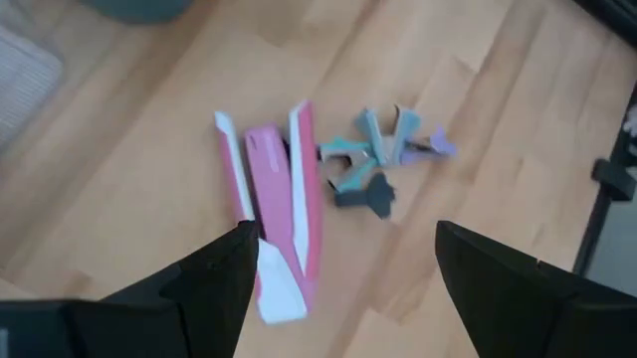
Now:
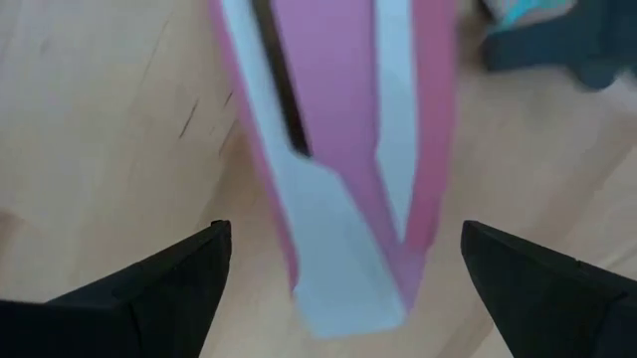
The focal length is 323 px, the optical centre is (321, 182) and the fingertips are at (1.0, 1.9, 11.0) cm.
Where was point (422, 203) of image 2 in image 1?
[312, 259]
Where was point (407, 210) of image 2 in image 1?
[305, 263]
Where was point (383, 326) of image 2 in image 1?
[298, 317]
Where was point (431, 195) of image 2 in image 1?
[314, 257]
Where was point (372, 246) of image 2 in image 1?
[293, 279]
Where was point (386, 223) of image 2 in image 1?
[298, 269]
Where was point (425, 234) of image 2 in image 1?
[314, 273]
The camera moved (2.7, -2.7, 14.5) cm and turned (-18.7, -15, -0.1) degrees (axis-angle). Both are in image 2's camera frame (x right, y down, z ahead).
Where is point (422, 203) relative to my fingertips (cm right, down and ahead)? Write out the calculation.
In image 1: (312, 259)
Lens distortion: small
Corrected for the turn = (312, 259) rotated by (18.7, 15, 0.1) degrees = (398, 152)
Disparity in y = 152 − 203 = -51 px
Pixels from centre = 152 − 182 = -30 px
Depth = (focal length × move down − pixels from centre × move ahead) / disparity = (323 × (-2.7) − (-30) × 14.5) / (-51) = (-872.1 − (-435)) / (-51) = -437.1 / (-51) = 8.6 cm
Right of the camera = (x − centre x) × depth / focal length = (422 − 321) × 8.6 / 323 = 2.7 cm
Down from the camera = (y − centre y) × depth / focal length = (203 − 182) × 8.6 / 323 = 0.6 cm
From the fingertips = (right, down, depth) − fingertips = (2.7, 0.6, 8.6) − (1.0, 1.9, 11.0) = (1.7, -1.3, -2.4) cm
Between the fingers? no
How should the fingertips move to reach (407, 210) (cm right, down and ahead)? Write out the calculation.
In image 1: (305, 263)
Lens distortion: small
Corrected for the turn = (305, 263) rotated by (18.7, 15, 0.1) degrees = (391, 156)
Disparity in y = 156 − 210 = -54 px
Pixels from centre = 156 − 182 = -26 px
Depth = (focal length × move down − pixels from centre × move ahead) / disparity = (323 × (-2.7) − (-26) × 14.5) / (-54) = (-872.1 − (-377)) / (-54) = -495.1 / (-54) = 9.2 cm
Right of the camera = (x − centre x) × depth / focal length = (407 − 321) × 9.2 / 323 = 2.4 cm
Down from the camera = (y − centre y) × depth / focal length = (210 − 182) × 9.2 / 323 = 0.8 cm
From the fingertips = (right, down, depth) − fingertips = (2.4, 0.8, 9.2) − (1.0, 1.9, 11.0) = (1.4, -1.1, -1.8) cm
Between the fingers? maybe
